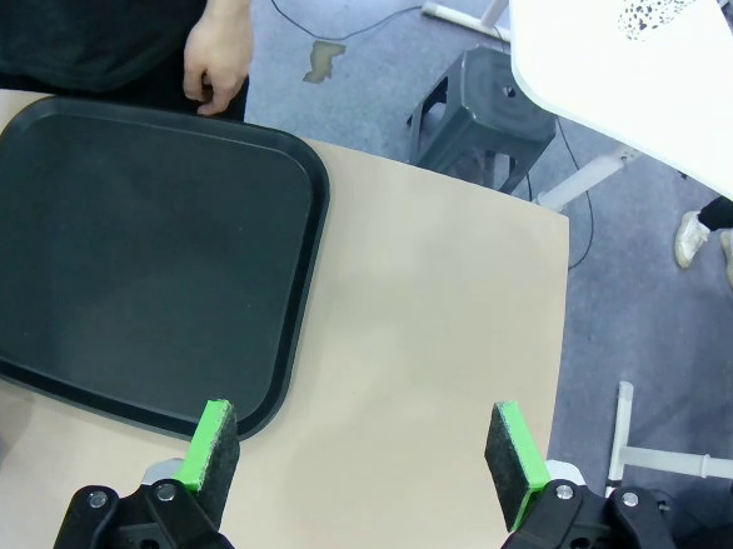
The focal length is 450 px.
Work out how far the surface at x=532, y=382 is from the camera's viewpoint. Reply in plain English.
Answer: It's about 39.0 cm away.
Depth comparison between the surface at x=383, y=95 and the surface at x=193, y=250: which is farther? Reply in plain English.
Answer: That's the surface at x=383, y=95.
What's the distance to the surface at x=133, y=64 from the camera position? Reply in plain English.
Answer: I'd estimate 37.6 cm.
